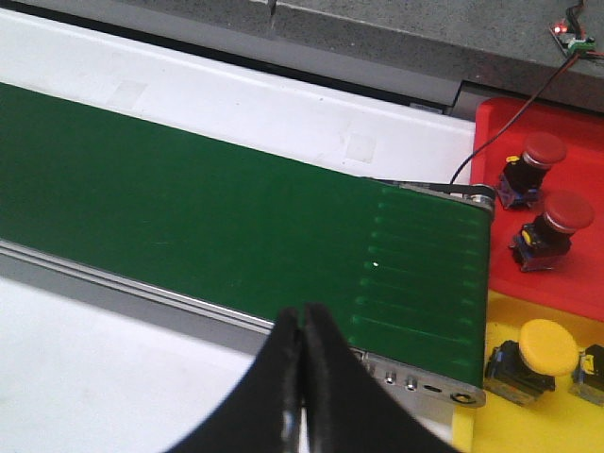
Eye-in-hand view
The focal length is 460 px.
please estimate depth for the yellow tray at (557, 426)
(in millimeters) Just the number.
347
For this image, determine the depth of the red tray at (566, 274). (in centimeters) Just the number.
42.5
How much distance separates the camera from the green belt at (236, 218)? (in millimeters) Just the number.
360
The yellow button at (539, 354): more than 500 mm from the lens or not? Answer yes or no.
No.
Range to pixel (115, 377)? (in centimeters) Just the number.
35.3
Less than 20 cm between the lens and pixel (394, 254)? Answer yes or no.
No.
